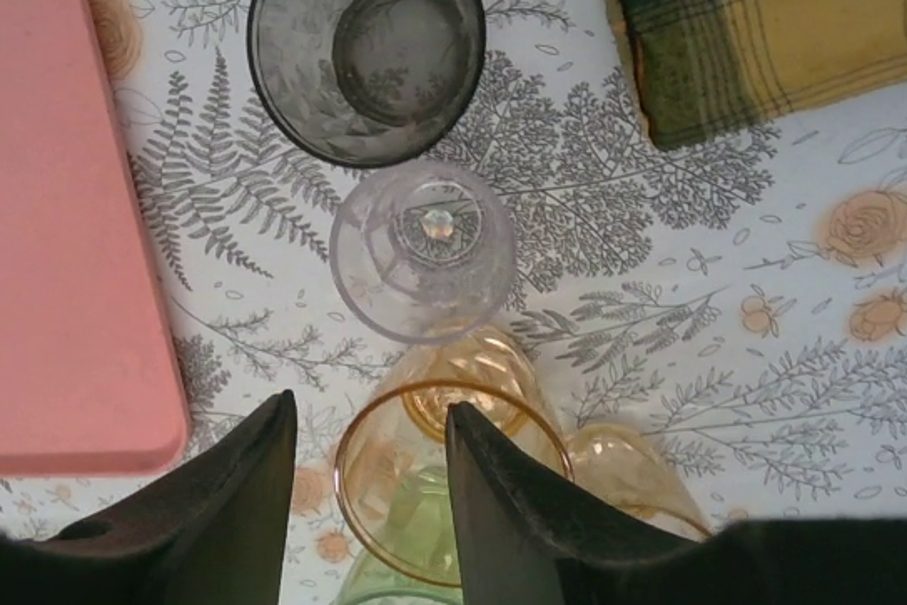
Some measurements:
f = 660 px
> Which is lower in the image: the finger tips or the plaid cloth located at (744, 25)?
The finger tips
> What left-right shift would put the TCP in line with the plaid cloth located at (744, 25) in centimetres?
12.4 cm to the right
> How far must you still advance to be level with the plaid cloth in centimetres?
Roughly 13.6 cm
